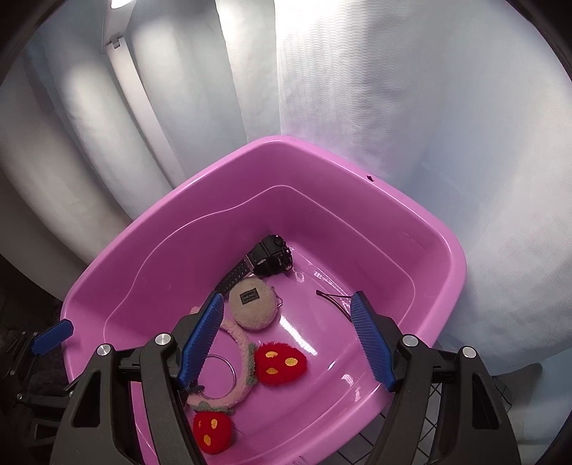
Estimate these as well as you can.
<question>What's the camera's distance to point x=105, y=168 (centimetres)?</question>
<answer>22.6 centimetres</answer>
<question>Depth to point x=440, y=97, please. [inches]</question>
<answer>4.3 inches</answer>
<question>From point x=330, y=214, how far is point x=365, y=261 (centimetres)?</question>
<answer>6.6 centimetres</answer>
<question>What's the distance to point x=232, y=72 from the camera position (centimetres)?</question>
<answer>20.4 centimetres</answer>
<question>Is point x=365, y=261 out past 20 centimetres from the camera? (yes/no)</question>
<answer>yes</answer>
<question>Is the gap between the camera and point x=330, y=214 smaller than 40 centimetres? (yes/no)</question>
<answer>yes</answer>
